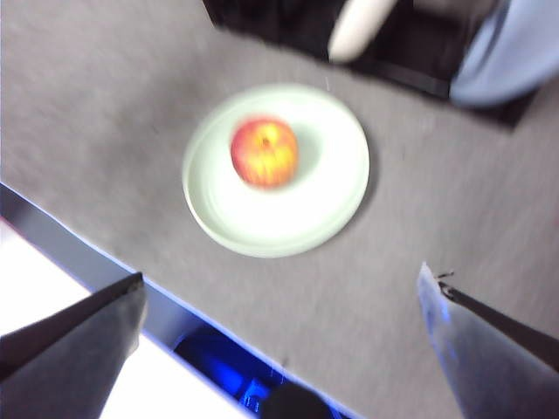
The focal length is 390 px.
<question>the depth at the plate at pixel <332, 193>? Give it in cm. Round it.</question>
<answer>approx. 41 centimeters</answer>
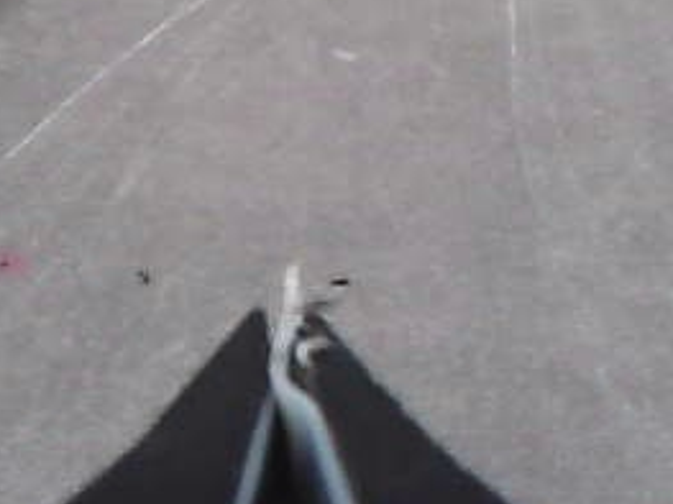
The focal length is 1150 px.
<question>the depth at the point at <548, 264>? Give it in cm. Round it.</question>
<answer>approx. 33 centimeters</answer>
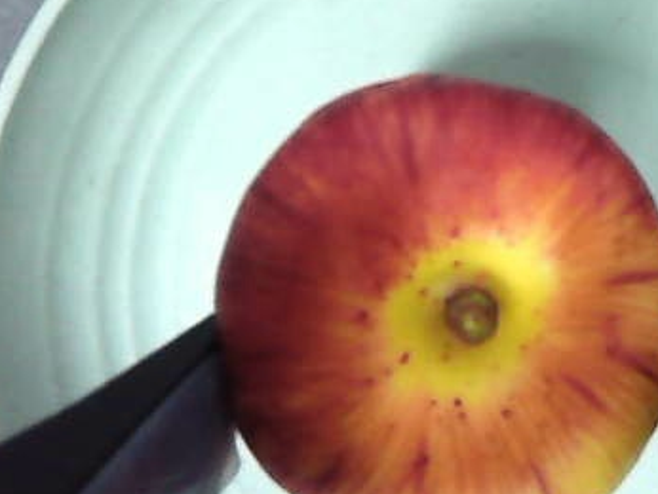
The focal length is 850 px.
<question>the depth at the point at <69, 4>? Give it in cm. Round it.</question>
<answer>approx. 16 centimeters</answer>
